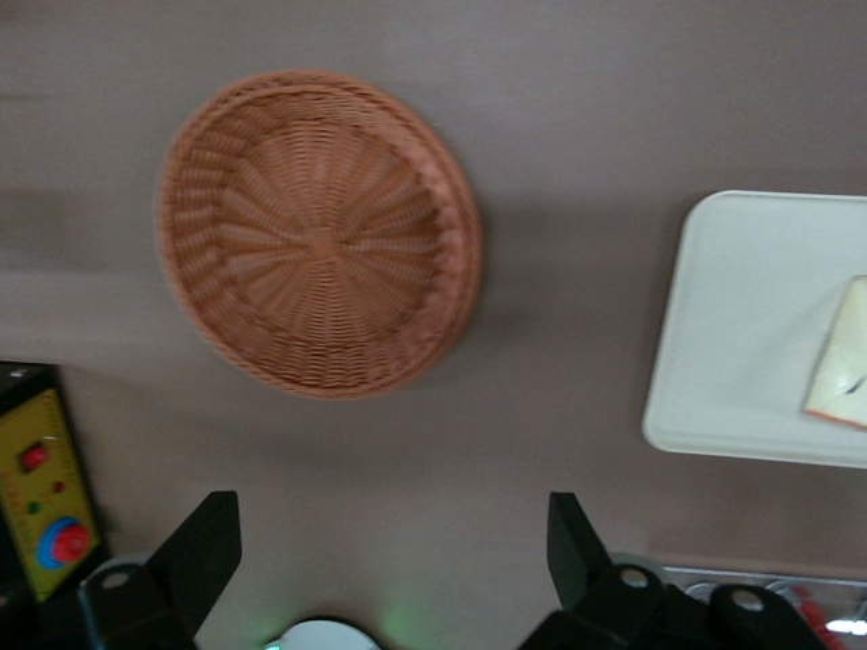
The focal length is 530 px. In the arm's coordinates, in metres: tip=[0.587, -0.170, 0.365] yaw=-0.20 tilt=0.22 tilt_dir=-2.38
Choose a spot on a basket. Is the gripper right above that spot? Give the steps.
Basket: pixel (320, 230)
Spot straight below the gripper: (466, 270)
Error right in the image: about -0.140 m
Error up in the image: about 0.027 m
Image right, in the arm's axes = (cos(yaw), sin(yaw)) = (cos(-0.20), sin(-0.20)) = (0.980, -0.199)
Image up, in the arm's axes = (-sin(yaw), cos(yaw)) = (0.199, 0.980)
Move = error right * image right + error up * image up = -0.140 * (0.980, -0.199) + 0.027 * (0.199, 0.980) = (-0.132, 0.054) m
New position = tip + move = (0.587, -0.170) + (-0.132, 0.054) = (0.455, -0.116) m
Distance to move = sqrt((-0.132)^2 + 0.054^2) = 0.143 m
Lined up (within 0.02 m)? 0.143 >= 0.02, so no
